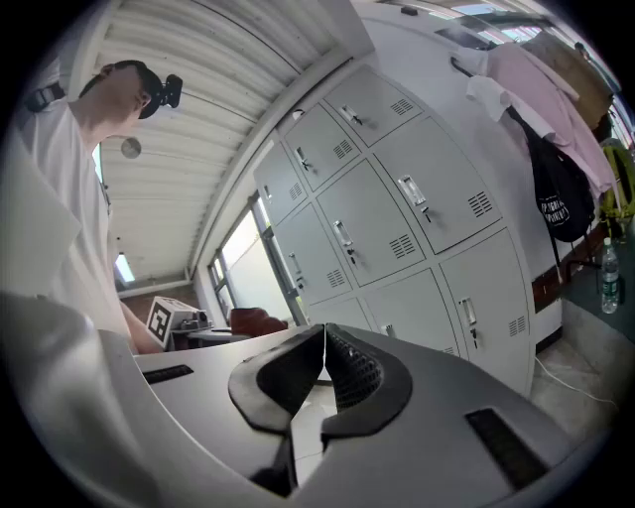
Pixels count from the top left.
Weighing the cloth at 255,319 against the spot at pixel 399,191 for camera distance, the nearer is the cloth at 255,319.
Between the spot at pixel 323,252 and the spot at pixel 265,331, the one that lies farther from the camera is the spot at pixel 323,252.
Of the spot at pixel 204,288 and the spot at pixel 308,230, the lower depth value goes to the spot at pixel 308,230.
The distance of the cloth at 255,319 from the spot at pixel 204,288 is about 421.8 cm.
